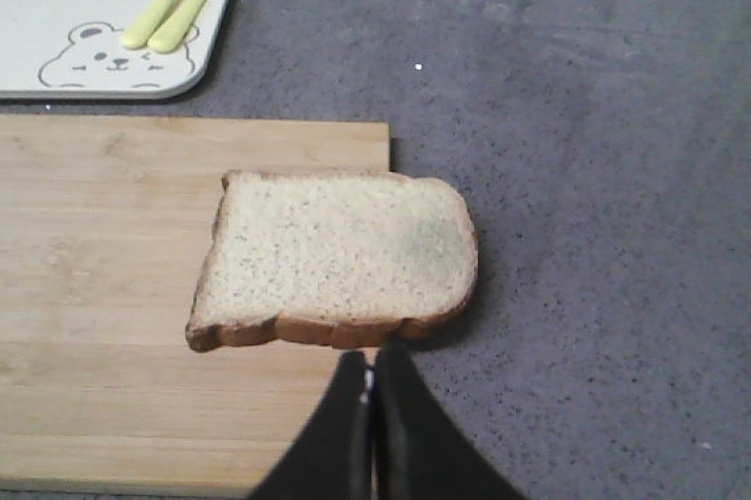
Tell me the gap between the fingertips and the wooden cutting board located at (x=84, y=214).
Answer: 30.2 centimeters.
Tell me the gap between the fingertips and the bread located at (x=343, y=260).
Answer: 20.7 centimeters.
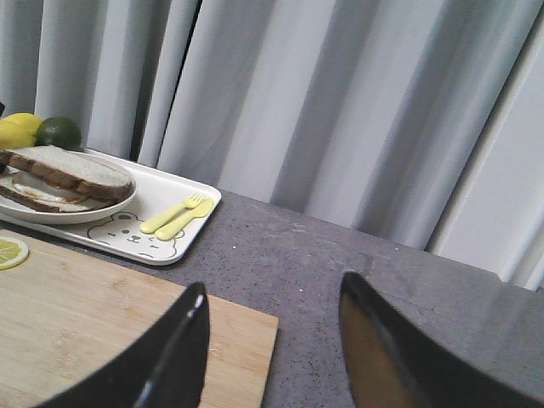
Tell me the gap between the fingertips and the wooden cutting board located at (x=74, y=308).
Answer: 34.0 centimeters.
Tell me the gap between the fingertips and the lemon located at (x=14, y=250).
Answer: 41.9 centimeters.
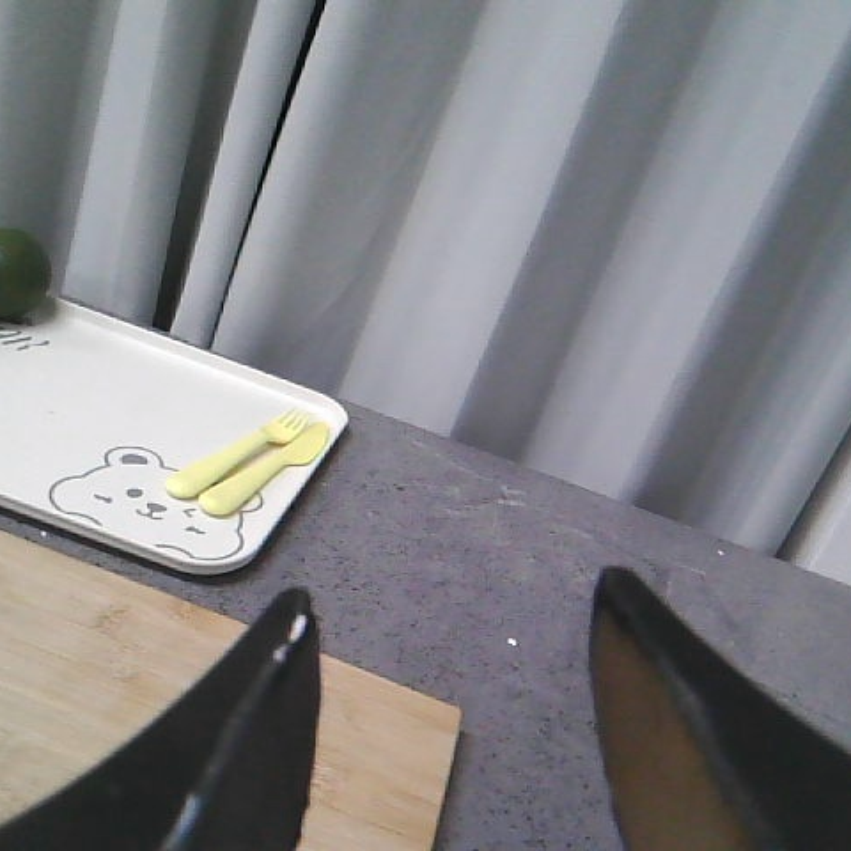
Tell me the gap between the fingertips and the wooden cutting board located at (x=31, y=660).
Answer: 32.5 centimeters.
